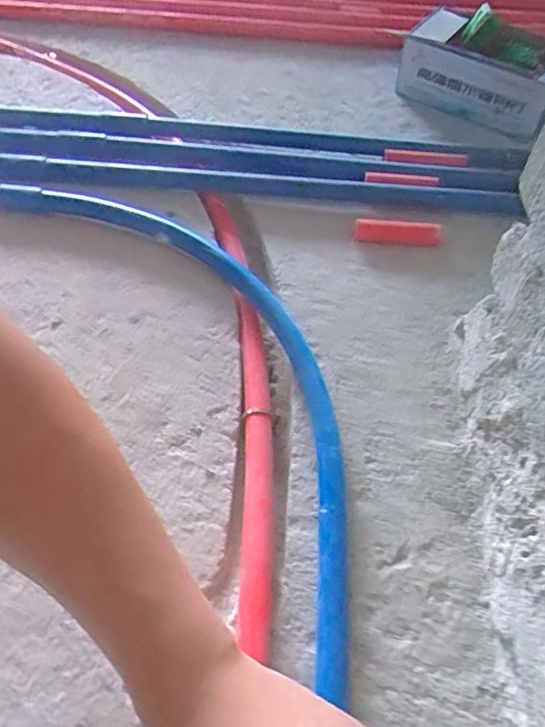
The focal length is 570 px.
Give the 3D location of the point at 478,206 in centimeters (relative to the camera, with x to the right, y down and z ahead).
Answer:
(21.1, -16.1, 58.7)

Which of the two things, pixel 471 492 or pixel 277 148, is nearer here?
pixel 471 492

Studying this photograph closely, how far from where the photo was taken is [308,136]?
25.74 inches

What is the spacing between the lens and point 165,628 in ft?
0.899

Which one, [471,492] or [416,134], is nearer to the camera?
[471,492]

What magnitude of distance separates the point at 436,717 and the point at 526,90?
2.037 feet

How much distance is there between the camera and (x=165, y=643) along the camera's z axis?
0.273 meters

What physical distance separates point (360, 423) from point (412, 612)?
139mm

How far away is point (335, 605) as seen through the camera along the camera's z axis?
35.2cm

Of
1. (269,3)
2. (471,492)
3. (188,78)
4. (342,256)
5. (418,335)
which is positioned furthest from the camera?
(269,3)

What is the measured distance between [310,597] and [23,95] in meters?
0.688

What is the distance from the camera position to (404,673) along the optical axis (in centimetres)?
34.6

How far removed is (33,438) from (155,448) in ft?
0.494

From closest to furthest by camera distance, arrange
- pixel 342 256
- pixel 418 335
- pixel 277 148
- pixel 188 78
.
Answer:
pixel 418 335 < pixel 342 256 < pixel 277 148 < pixel 188 78

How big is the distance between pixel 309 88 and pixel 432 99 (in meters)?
0.159

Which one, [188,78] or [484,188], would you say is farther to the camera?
[188,78]

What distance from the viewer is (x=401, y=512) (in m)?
0.405

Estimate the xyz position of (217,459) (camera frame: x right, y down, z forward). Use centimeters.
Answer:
(-4.1, 7.1, 42.6)

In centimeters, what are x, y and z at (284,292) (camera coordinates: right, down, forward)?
(1.1, -6.6, 52.9)

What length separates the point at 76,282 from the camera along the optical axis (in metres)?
0.535

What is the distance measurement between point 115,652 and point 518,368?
283 millimetres

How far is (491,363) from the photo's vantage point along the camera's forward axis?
408 mm

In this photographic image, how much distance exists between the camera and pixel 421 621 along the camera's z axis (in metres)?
0.364
